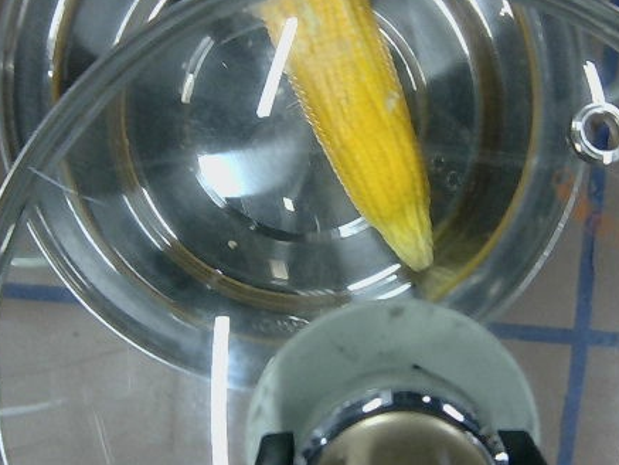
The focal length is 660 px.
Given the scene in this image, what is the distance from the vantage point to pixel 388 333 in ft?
0.511

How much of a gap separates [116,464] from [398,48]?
30.7 centimetres

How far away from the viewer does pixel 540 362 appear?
15.81 inches

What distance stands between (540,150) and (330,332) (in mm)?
166

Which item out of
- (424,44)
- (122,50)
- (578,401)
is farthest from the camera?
(578,401)

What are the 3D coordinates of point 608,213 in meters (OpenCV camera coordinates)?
(0.181, -0.012, 0.391)

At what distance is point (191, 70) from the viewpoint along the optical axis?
319mm

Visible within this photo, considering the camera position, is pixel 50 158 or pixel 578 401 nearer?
pixel 50 158

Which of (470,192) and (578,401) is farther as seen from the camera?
(578,401)

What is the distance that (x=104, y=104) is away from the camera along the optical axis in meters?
0.200

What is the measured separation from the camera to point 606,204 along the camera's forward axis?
0.390 meters

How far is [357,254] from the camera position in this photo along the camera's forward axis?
0.339m

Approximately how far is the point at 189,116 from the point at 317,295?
0.360 feet

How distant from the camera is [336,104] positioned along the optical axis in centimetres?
30.0

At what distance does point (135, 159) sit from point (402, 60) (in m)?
0.144

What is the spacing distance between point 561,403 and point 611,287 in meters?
0.079

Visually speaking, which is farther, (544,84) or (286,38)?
(286,38)

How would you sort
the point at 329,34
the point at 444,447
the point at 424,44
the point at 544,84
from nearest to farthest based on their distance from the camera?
the point at 444,447, the point at 544,84, the point at 329,34, the point at 424,44

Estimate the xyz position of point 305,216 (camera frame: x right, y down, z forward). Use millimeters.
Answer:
(-2, -8, 337)

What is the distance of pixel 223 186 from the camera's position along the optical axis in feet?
1.096

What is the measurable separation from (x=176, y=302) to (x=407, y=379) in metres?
0.181

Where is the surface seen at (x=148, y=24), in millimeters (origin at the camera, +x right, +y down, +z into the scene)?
(-46, -59, 191)

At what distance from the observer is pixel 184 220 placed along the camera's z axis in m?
0.327
